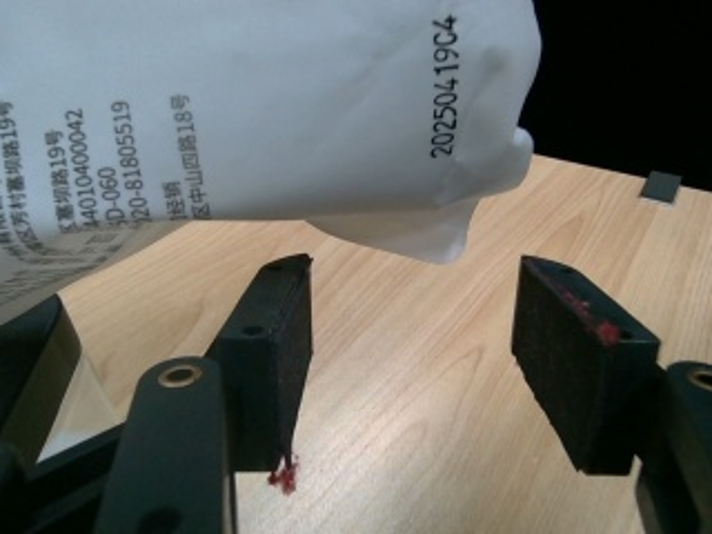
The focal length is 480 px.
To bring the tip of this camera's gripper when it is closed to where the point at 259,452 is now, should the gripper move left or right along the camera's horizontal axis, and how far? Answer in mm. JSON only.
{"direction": "left", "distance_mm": 26}

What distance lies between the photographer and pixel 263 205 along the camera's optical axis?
0.233ft

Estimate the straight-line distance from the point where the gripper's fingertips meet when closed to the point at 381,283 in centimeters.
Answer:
13.9

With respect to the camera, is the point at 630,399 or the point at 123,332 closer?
the point at 630,399

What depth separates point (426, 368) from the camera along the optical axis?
0.204 metres

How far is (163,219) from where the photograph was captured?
7.1 centimetres

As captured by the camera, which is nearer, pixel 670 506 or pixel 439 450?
pixel 670 506

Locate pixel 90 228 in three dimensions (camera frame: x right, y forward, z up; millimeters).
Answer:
(-37, 69, 5)

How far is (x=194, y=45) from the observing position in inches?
2.59

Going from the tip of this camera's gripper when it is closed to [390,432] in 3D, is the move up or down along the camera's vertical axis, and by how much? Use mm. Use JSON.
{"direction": "down", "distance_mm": 54}

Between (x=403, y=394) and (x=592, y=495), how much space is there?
0.073m

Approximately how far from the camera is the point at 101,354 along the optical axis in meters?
0.216

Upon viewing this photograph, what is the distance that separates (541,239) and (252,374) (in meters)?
0.253

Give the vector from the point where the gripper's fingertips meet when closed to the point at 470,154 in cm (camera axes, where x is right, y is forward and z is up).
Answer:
(0.5, -4.1, 2.5)

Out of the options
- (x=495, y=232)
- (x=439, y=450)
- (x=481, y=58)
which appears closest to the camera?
(x=481, y=58)

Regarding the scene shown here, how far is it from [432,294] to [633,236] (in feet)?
0.448

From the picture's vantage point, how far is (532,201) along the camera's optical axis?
0.322 m

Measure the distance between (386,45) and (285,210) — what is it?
27mm

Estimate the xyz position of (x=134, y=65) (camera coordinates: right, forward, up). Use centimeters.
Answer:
(-3.0, 6.6, 2.7)

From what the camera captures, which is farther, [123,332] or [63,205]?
[123,332]

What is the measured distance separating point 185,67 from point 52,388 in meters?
0.065

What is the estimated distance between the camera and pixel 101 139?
0.066 metres

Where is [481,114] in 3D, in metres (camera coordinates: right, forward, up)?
(0.018, 0.069, 0.022)

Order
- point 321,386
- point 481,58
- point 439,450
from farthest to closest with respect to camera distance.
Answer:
point 321,386
point 439,450
point 481,58

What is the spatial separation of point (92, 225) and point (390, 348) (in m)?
0.160

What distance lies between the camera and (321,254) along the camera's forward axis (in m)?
0.277

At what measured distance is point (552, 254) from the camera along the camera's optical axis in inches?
10.60
